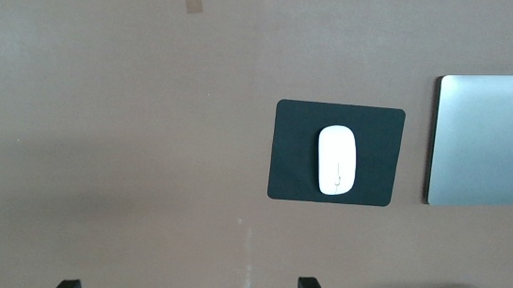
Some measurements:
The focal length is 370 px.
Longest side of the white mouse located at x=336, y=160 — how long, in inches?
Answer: 4.3
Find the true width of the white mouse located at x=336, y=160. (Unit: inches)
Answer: 2.3
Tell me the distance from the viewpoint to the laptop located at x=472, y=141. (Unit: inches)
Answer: 22.8
